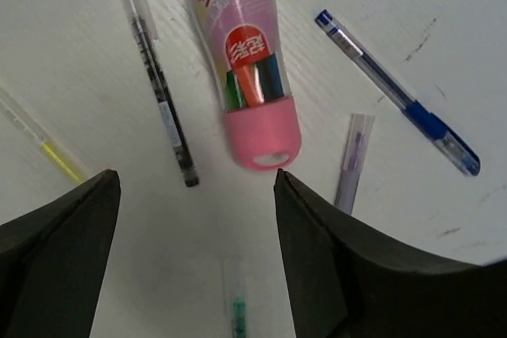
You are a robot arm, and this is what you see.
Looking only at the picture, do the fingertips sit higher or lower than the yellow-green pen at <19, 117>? lower
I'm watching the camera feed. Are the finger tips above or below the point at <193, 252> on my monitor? above
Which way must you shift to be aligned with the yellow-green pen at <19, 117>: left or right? left
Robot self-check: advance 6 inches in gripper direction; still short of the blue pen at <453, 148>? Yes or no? no
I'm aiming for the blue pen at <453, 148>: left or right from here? right
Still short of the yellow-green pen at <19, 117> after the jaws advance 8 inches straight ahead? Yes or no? no
